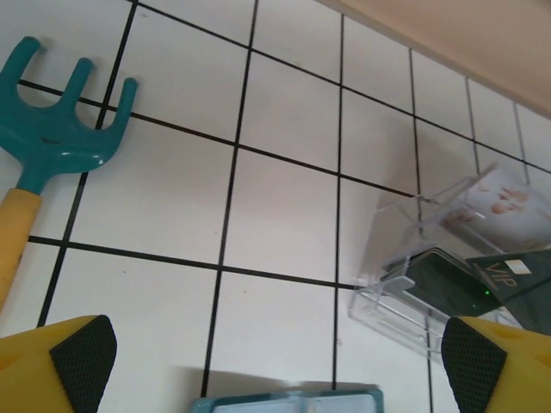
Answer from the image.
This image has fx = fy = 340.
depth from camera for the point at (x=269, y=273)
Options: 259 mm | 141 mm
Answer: 259 mm
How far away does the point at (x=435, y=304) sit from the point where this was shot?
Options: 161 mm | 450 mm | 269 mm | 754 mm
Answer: 269 mm
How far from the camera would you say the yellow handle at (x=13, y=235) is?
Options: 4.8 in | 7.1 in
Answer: 7.1 in
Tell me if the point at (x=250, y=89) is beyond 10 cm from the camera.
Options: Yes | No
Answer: Yes
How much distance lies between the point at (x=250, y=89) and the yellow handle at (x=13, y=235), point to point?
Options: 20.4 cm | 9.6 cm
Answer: 20.4 cm
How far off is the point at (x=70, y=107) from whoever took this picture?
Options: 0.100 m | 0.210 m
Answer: 0.210 m
